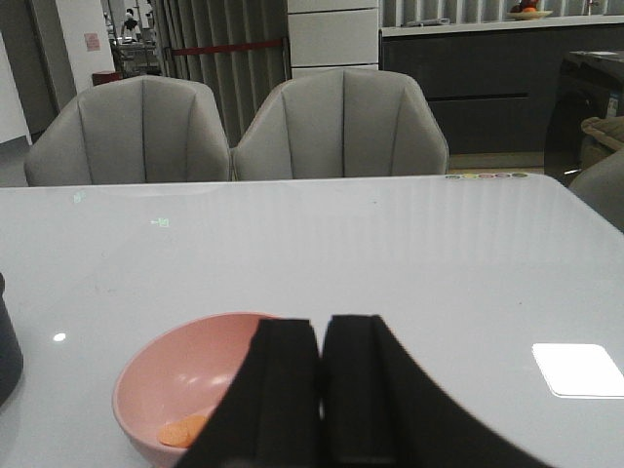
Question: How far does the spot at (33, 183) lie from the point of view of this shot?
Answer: About 44.1 inches.

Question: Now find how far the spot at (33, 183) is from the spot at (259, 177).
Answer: About 20.6 inches apart.

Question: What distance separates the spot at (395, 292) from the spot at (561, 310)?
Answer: Approximately 6.3 inches.

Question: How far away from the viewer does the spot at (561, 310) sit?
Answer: It's 18.5 inches away.

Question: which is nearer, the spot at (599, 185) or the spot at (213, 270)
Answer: The spot at (213, 270) is closest.

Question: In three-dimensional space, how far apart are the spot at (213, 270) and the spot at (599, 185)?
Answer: Straight line: 23.0 inches.

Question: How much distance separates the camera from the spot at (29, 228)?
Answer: About 29.5 inches.

